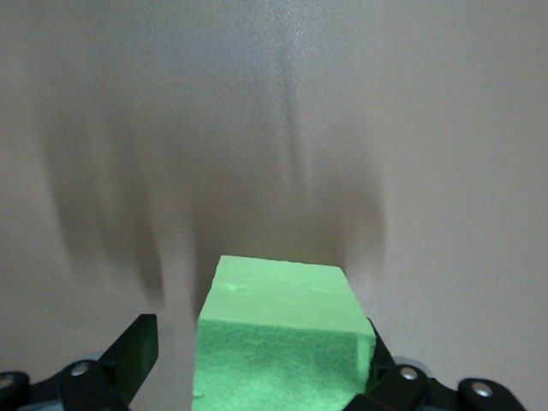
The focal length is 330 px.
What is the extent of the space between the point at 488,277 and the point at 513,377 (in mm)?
62

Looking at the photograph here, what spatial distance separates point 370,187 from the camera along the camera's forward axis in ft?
0.53

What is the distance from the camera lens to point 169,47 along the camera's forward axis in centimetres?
14.8

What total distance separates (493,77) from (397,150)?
0.06 m

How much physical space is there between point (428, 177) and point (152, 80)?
0.14m

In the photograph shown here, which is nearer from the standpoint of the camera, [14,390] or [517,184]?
[14,390]

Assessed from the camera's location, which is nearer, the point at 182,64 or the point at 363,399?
the point at 363,399

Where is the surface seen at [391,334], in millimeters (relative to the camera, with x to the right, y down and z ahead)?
(61, 67, 176)

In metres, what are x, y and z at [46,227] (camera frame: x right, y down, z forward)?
(-0.113, 0.009, 0.161)

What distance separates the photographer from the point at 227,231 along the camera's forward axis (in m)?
0.16

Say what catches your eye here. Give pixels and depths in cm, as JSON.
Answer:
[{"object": "green cube", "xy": [282, 338], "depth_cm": 10.9}]

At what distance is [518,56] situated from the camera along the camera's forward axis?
152 millimetres

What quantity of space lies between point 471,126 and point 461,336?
110 millimetres

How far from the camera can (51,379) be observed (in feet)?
0.35

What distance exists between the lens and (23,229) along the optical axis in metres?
0.16

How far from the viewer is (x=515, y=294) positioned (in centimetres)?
17.3

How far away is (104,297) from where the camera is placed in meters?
0.17

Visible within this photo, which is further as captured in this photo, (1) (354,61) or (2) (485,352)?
(2) (485,352)
